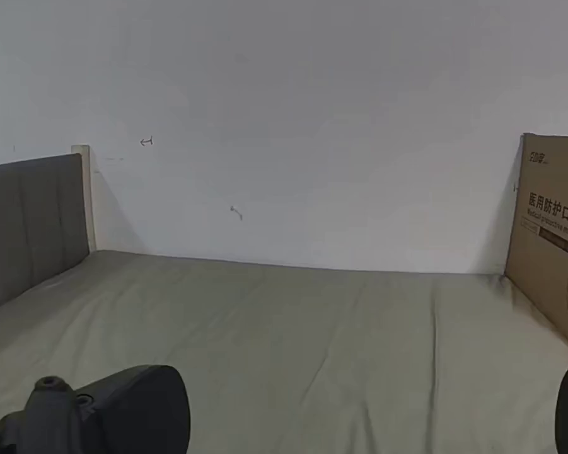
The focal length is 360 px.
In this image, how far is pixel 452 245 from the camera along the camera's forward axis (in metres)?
1.071

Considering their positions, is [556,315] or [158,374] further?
[556,315]

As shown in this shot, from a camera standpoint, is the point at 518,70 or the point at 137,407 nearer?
the point at 137,407

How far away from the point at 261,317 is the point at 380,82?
74.0 centimetres

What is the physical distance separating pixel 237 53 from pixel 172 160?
1.323 ft

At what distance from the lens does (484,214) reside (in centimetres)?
102.7

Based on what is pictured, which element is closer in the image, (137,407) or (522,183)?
(137,407)

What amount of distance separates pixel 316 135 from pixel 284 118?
0.113 metres

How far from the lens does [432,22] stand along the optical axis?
0.898 meters

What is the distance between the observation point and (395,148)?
1.027 meters

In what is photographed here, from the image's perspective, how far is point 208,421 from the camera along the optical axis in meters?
0.505

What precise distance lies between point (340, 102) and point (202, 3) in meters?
0.571

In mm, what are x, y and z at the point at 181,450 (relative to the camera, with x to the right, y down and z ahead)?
(-32, 62, 88)

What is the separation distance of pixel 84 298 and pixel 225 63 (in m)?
0.798

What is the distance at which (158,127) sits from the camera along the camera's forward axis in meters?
1.146

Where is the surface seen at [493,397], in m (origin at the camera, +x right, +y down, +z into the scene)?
(0.347, 0.307, 0.504)

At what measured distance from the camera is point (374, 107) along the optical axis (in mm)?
1007

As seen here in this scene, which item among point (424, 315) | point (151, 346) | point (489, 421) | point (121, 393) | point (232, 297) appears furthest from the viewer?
point (232, 297)

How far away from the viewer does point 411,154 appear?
102.3cm

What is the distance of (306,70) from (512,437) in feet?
3.424

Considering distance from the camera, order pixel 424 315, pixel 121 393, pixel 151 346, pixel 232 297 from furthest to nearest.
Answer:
1. pixel 232 297
2. pixel 424 315
3. pixel 151 346
4. pixel 121 393

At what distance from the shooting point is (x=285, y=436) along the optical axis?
1.562 ft

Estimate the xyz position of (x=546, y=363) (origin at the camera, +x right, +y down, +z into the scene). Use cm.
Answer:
(52.4, 29.8, 56.8)
